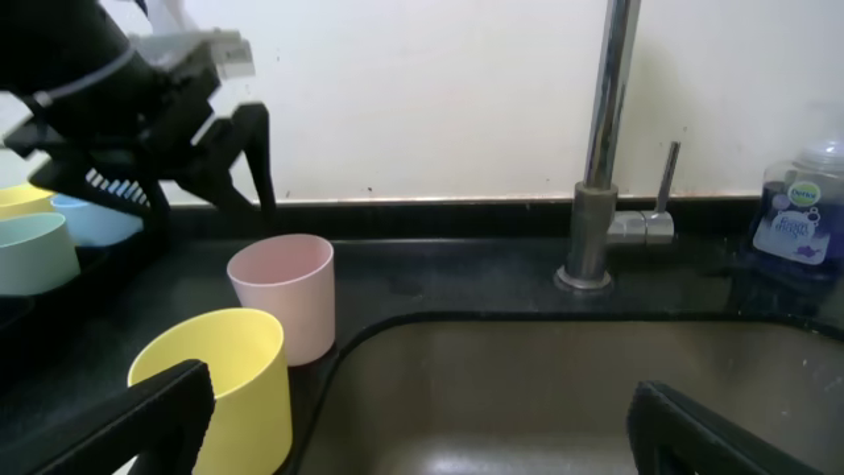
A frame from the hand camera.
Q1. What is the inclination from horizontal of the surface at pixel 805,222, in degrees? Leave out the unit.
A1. 83

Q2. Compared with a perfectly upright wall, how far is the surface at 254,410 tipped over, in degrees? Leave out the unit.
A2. 0

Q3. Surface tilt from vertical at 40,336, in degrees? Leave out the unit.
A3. 2

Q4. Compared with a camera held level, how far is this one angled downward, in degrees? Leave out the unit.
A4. 28

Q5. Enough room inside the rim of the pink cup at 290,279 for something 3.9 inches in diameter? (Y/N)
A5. N

